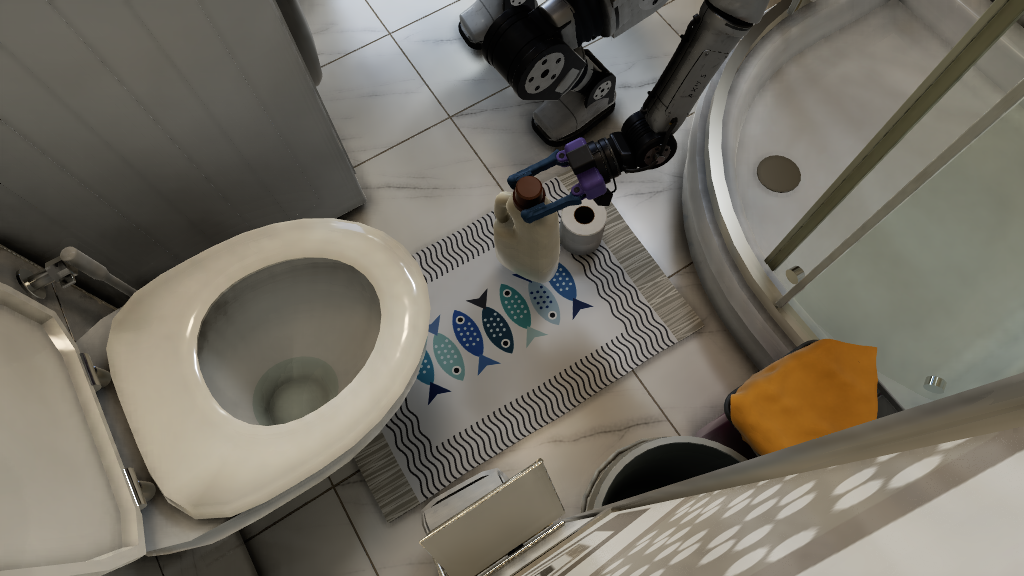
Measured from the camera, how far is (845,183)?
82.2 centimetres

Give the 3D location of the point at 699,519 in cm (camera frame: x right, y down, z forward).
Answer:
(3.0, 3.8, 10.1)

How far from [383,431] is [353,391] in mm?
418

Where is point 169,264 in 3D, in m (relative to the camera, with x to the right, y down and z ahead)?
(-0.642, -0.044, 1.161)

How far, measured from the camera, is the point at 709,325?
1.257 metres

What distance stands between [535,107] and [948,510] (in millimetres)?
1487

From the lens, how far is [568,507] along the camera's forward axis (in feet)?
3.721

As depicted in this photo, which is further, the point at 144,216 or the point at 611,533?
the point at 144,216

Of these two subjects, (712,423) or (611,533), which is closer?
(611,533)

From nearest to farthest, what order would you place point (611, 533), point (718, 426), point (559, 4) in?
point (611, 533), point (718, 426), point (559, 4)

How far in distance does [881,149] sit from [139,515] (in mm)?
978

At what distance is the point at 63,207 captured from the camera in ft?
3.036

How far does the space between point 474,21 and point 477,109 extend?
223 millimetres

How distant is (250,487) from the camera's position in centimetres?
75.5

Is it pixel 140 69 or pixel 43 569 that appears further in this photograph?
pixel 140 69

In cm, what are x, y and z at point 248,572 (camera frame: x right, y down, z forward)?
(-45.5, 49.1, 107.0)

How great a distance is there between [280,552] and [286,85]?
809 mm

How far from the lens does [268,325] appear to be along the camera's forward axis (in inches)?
39.32

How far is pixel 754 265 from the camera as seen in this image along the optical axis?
1.087m

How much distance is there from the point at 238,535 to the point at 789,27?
4.887ft

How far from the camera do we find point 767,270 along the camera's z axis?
43.92 inches

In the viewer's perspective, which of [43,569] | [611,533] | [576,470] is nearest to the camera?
[611,533]

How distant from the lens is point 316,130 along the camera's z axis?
1.090 meters
